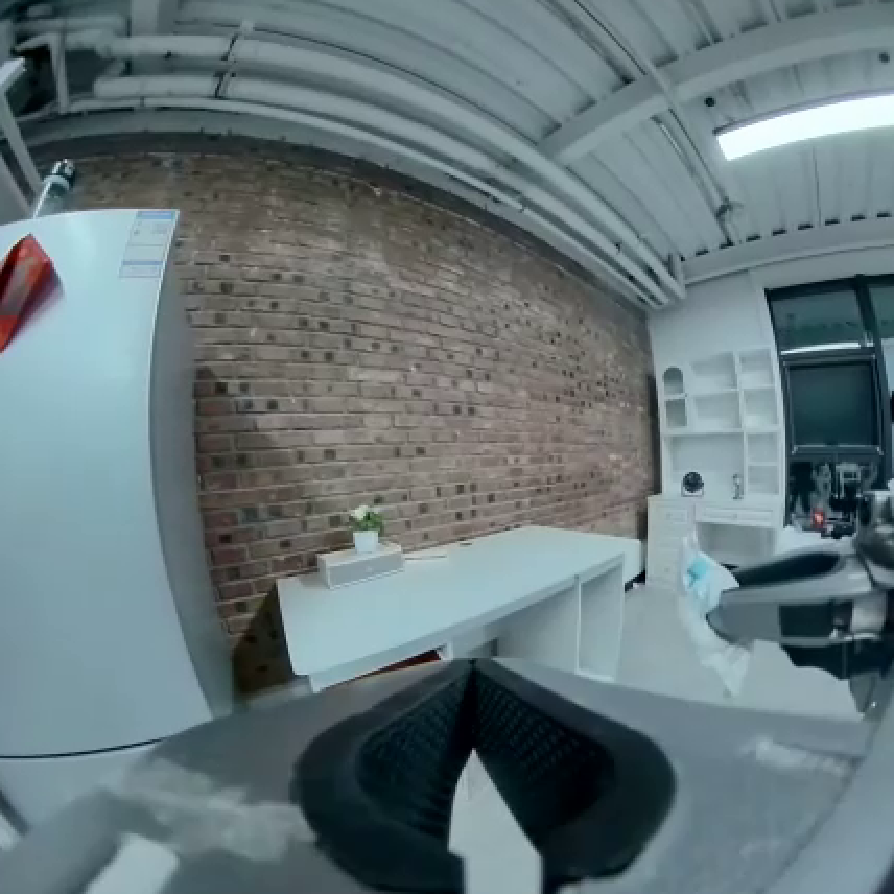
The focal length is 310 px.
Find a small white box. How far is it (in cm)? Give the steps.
Pixel: (345, 567)
Endpoints: (320, 572), (402, 556)
Size in the image = √((402 − 320)² + (572 − 556)²) = 84 px
Physical size ≈ 24.9 cm
Depth = focal length × physical size / size in the image = 310 × 24.9 / 84 = 91.9 cm
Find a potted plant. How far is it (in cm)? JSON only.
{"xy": [364, 523], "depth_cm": 93.7}
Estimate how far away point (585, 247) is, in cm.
170.2
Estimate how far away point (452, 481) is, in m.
1.334
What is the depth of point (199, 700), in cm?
34.5
